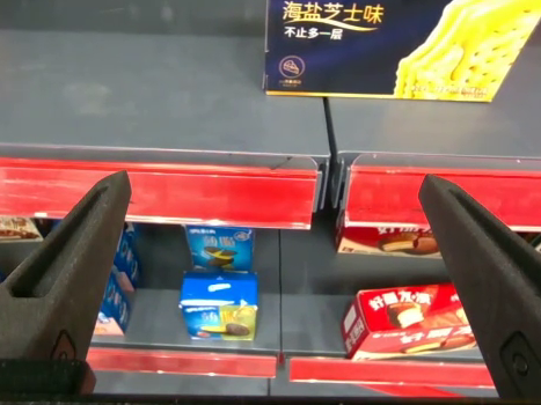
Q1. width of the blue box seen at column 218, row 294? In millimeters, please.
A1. 96 mm

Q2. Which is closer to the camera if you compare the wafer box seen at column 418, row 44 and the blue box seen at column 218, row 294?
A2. The wafer box

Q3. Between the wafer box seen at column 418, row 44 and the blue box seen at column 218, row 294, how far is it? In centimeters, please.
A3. 35 cm

